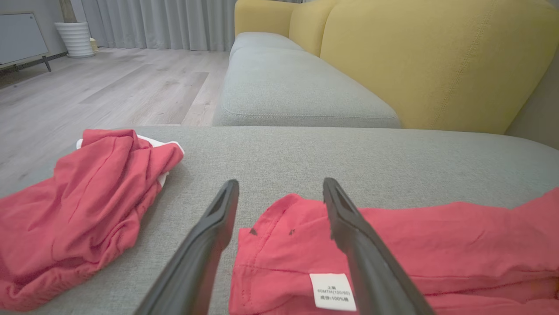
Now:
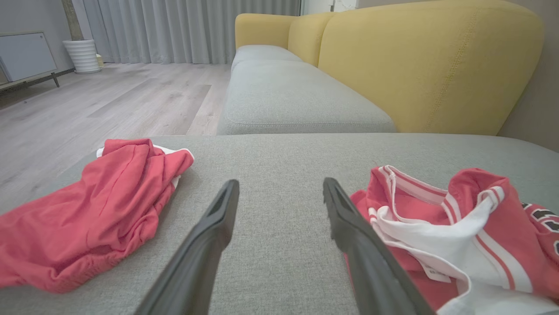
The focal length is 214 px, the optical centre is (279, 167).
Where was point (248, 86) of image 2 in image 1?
[247, 75]
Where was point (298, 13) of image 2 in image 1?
[300, 1]
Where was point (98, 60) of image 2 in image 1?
[91, 44]
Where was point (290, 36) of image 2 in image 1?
[291, 24]
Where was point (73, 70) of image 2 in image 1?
[66, 54]
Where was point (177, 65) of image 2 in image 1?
[173, 51]
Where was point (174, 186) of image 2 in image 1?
[160, 185]
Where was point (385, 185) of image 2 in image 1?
moved
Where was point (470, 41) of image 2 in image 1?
[484, 33]
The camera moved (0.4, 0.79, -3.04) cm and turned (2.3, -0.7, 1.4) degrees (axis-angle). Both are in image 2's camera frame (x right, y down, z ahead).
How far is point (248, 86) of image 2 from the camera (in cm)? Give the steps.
Same point in image 1: (247, 75)
Lens distortion: small
With the camera's turn undone = (247, 75) rotated by (-2.3, 0.7, -1.4) degrees = (248, 86)
Parallax in x = 248 - 248 = 0 px, too small to triangulate
Depth: about 82.8 cm
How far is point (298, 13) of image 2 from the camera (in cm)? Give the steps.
Same point in image 1: (300, 1)
Lens distortion: small
With the camera's turn undone = (300, 1) rotated by (-2.3, 0.7, -1.4) degrees = (298, 14)
Parallax in y = 14 - 13 = 1 px, too small to triangulate
Depth: about 323.1 cm
